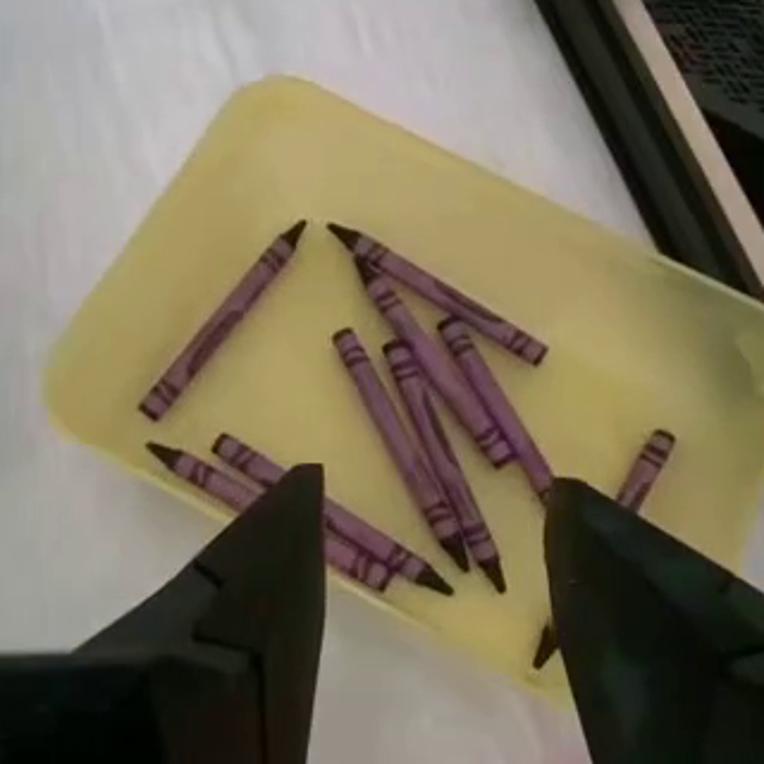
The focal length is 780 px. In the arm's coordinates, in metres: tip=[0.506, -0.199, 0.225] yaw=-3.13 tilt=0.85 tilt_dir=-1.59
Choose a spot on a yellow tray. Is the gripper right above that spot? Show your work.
Yellow tray: at (717, 333)
Where the gripper would land: (378, 674)
Error right in the picture ≈ 0.115 m
Error up in the picture ≈ 0.106 m
Picture right, in the arm's axes = (cos(yaw), sin(yaw)) = (cos(-3.13), sin(-3.13)) = (-1.000, -0.012)
Picture up, in the arm's axes = (-sin(yaw), cos(yaw)) = (0.012, -1.000)
Move = error right × picture right + error up × picture up = 0.115 × (-1.000, -0.012) + 0.106 × (0.012, -1.000) = (-0.114, -0.107) m
Goal = tip + move = (0.506, -0.199) + (-0.114, -0.107) = (0.392, -0.306) m
Distance to move = √((-0.114)² + (-0.107)²) = 0.156 m
Lined up (within 0.02 m)? 0.156 ≥ 0.02, so no
